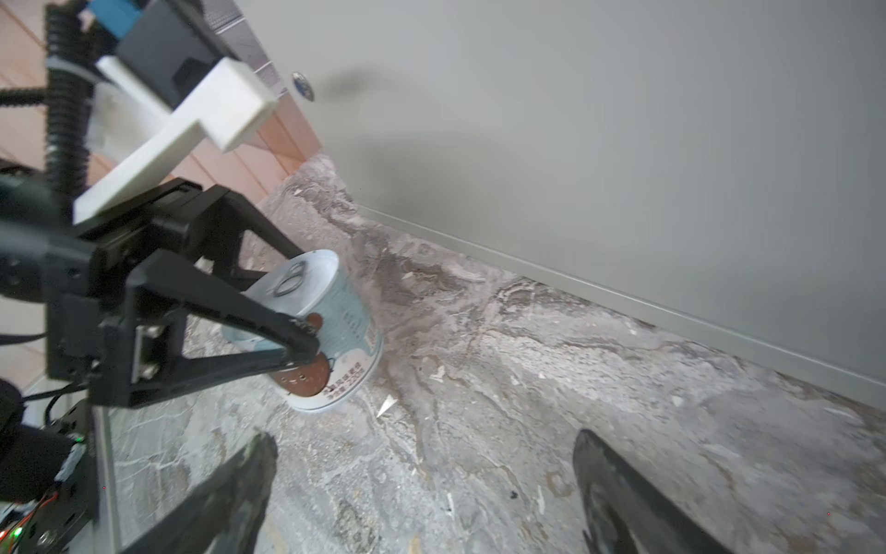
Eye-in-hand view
Determine how far the end effector tips are from the silver-sided can.
Answer:
Approx. 113 mm.
